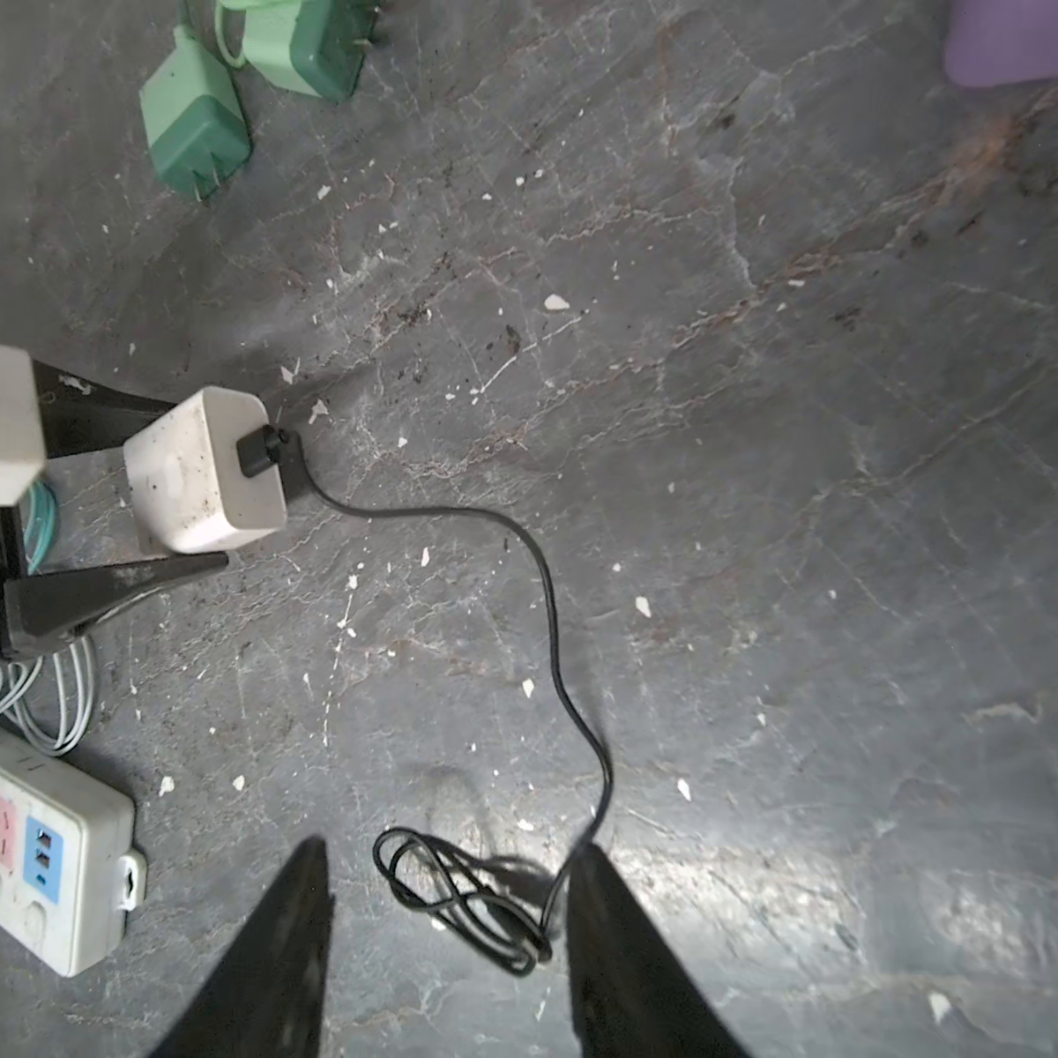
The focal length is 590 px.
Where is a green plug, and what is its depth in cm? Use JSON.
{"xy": [189, 100], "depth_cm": 26.1}
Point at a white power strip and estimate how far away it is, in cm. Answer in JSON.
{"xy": [48, 868], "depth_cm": 30.1}
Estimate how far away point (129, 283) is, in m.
0.321
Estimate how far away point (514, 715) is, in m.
0.220
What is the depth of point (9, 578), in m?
0.201
